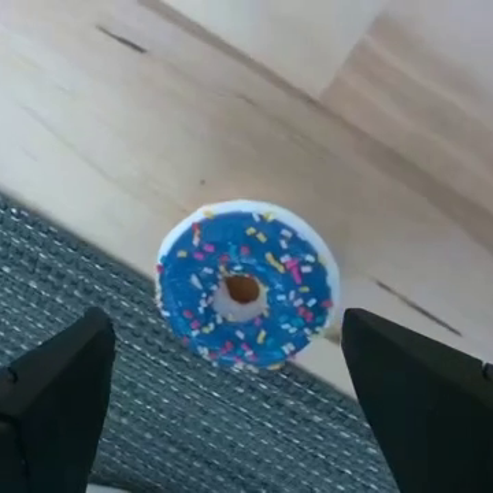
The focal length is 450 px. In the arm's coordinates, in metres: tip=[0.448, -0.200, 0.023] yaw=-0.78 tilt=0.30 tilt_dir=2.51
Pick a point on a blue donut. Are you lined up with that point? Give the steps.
Blue donut: at (247, 286)
Spot straight below the gripper: (240, 307)
Gap right in the image ≈ 0.000 m
Gap up in the image ≈ 0.004 m
Image right, in the arm's axes = (cos(yaw), sin(yaw)) = (cos(-0.78), sin(-0.78)) = (0.711, -0.703)
Image up, in the arm's axes = (-sin(yaw), cos(yaw)) = (0.703, 0.711)
Move = gap right × image right + gap up × image up = 0.000 × (0.711, -0.703) + 0.004 × (0.703, 0.711) = (0.003, 0.003) m
Goal = tip + move = (0.448, -0.200) + (0.003, 0.003) = (0.451, -0.197) m
Length of the move = √(0.003² + 0.003²) = 0.004 m
Lined up (within 0.02 m)? 0.004 < 0.02, so yes
